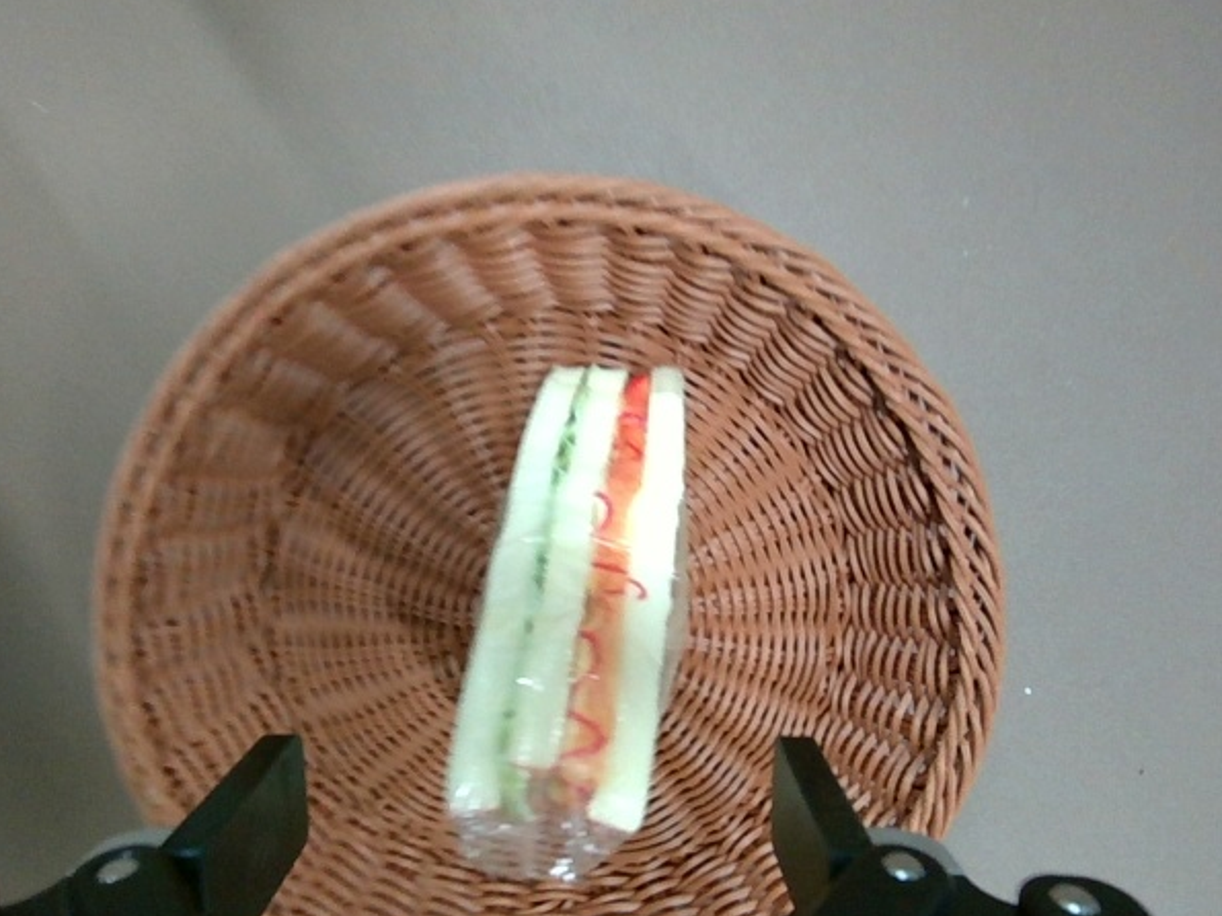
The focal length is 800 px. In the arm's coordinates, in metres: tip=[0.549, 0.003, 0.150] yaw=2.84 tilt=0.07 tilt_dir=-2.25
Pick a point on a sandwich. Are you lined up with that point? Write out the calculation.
Sandwich: pixel (582, 606)
Where the gripper would land: (551, 701)
Gap right in the image ≈ 0.008 m
Gap up in the image ≈ 0.018 m
Image right, in the arm's axes = (cos(yaw), sin(yaw)) = (cos(2.84), sin(2.84)) = (-0.955, 0.297)
Image up, in the arm's axes = (-sin(yaw), cos(yaw)) = (-0.297, -0.955)
Move = gap right · image right + gap up · image up = 0.008 · (-0.955, 0.297) + 0.018 · (-0.297, -0.955) = (-0.013, -0.015) m
Goal = tip + move = (0.549, 0.003) + (-0.013, -0.015) = (0.536, -0.012) m
Distance to move = √((-0.013)² + (-0.015)²) = 0.01985 m
Lined up (within 0.02 m)? 0.01985 < 0.02, so yes
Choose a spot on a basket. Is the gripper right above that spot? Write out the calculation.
Basket: pixel (272, 463)
Where the gripper would land: (551, 701)
Gap right in the image ≈ -0.102 m
Gap up in the image ≈ 0.051 m
Image right, in the arm's axes = (cos(yaw), sin(yaw)) = (cos(2.84), sin(2.84)) = (-0.955, 0.297)
Image up, in the arm's axes = (-sin(yaw), cos(yaw)) = (-0.297, -0.955)
Move = gap right · image right + gap up · image up = -0.102 · (-0.955, 0.297) + 0.051 · (-0.297, -0.955) = (0.082, -0.079) m
Goal = tip + move = (0.549, 0.003) + (0.082, -0.079) = (0.631, -0.076) m
Distance to move = √(0.082² + (-0.079)²) = 0.114 m
Lined up (within 0.02 m)? 0.114 ≥ 0.02, so no
